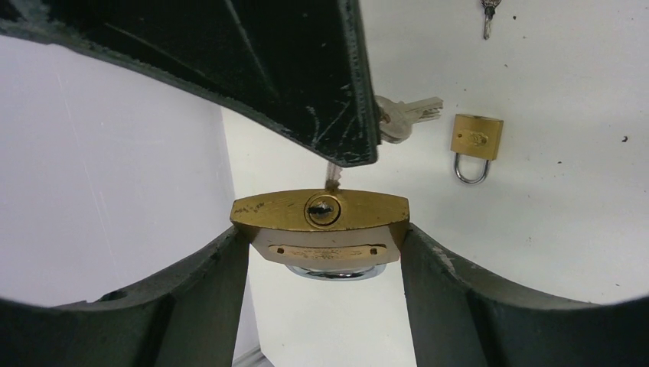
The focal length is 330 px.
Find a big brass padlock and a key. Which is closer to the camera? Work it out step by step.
Big brass padlock: at (323, 229), depth ≈ 11.9 cm
Key: at (490, 14), depth ≈ 24.0 cm
Compare the depths: 11.9 < 24.0
Closer to the camera: big brass padlock
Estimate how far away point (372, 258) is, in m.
0.134
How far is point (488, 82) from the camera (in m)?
0.254
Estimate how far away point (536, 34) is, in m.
0.222
